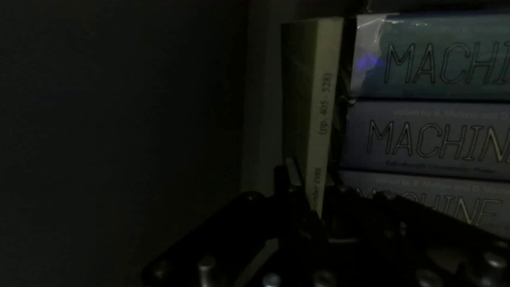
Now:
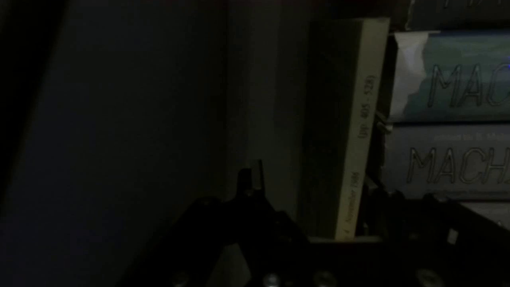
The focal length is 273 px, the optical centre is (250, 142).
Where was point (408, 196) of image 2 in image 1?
[369, 165]
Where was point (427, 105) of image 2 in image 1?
[383, 80]
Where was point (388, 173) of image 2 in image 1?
[350, 143]
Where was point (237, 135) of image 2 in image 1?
[251, 114]
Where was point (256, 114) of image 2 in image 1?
[269, 96]
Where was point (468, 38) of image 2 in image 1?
[423, 20]
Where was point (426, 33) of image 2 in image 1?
[385, 15]
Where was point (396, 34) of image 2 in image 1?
[357, 16]
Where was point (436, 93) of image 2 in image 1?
[391, 70]
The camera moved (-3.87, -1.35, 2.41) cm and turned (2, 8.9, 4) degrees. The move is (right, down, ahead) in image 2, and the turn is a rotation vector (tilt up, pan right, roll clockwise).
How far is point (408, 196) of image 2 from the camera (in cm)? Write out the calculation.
Same point in image 1: (369, 165)
Lens distortion: small
With the camera's turn undone = (369, 165) rotated by (-2, -8.9, -4) degrees = (323, 167)
Disparity in x = 323 - 408 = -85 px
Pixels from centre = 323 - 250 = 73 px
Depth = (focal length * move right - pixels from centre * move ahead) / disparity = (273 * (-3.87) - 73 * 2.41) / (-85) = (-1056.51 - 175.93) / (-85) = -1232.44 / (-85) = 14.5 cm
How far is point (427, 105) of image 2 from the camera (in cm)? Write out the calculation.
Same point in image 1: (383, 80)
Lens distortion: small
With the camera's turn undone = (383, 80) rotated by (-2, -8.9, -4) degrees = (329, 86)
Disparity in x = 329 - 427 = -98 px
Pixels from centre = 329 - 250 = 79 px
Depth = (focal length * move right - pixels from centre * move ahead) / disparity = (273 * (-3.87) - 79 * 2.41) / (-98) = (-1056.51 - 190.39) / (-98) = -1246.9 / (-98) = 12.7 cm
